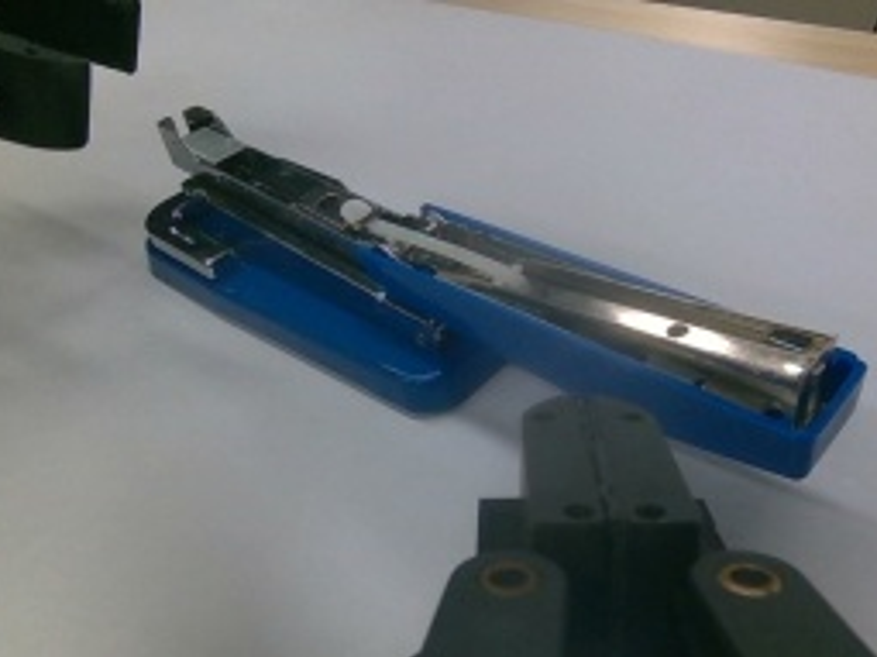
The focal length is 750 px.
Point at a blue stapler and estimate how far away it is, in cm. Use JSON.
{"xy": [421, 300], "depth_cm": 17.4}
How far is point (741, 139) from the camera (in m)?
0.262
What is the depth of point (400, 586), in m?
0.150
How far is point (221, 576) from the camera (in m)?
0.156
